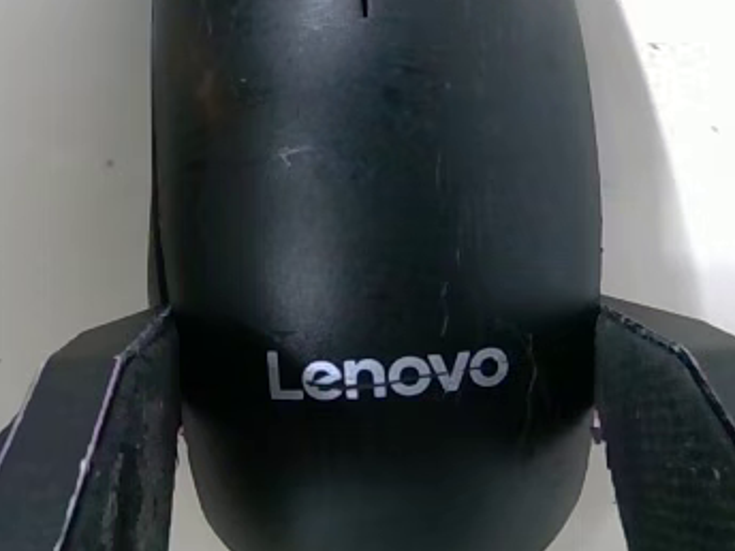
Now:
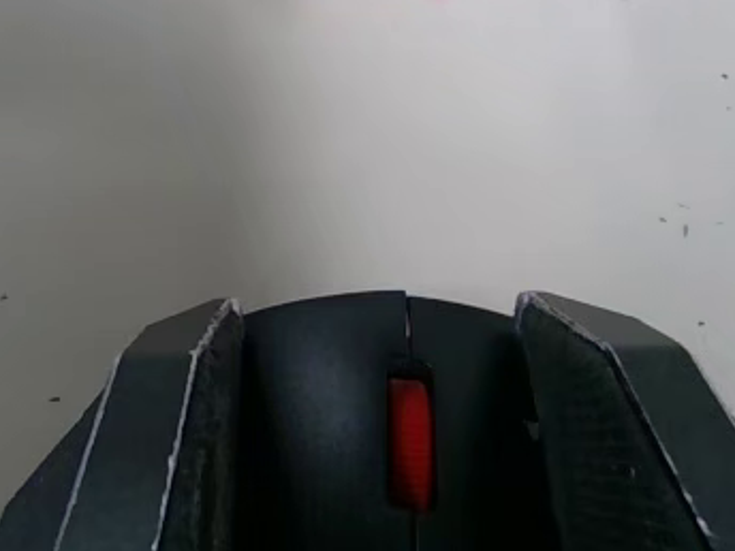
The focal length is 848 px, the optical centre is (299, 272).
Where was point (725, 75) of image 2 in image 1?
out of view
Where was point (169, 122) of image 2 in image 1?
out of view
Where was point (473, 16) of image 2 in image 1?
out of view
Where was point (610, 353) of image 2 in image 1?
on the gripper
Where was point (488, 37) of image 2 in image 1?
out of view
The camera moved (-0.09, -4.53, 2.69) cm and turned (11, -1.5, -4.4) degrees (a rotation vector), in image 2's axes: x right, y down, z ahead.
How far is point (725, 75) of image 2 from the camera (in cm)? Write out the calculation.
Same point in image 1: out of view, so can't triangulate
Depth ≈ 14.1 cm
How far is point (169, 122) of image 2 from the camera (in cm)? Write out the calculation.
Same point in image 1: out of view, so can't triangulate
Depth ≈ 13.6 cm
